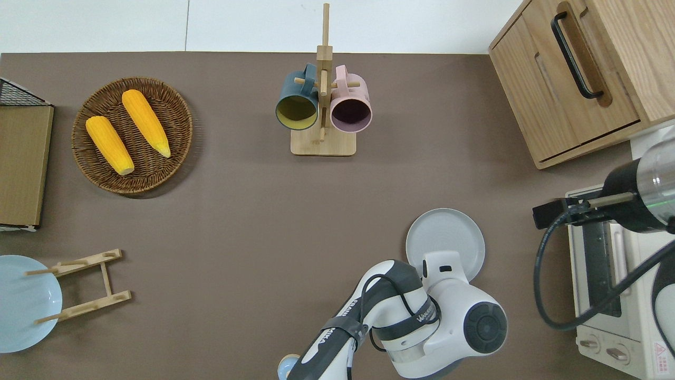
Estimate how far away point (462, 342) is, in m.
0.494
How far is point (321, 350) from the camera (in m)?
0.449
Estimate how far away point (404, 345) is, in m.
0.522
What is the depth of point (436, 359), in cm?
51.2
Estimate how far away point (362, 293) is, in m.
0.525
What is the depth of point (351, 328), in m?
0.470
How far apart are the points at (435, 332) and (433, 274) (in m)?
0.131
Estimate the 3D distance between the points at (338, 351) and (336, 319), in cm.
5.9
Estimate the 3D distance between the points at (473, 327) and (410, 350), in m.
0.094
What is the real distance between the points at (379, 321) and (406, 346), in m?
0.049
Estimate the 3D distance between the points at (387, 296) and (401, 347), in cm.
7.9
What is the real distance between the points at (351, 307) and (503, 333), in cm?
21.1
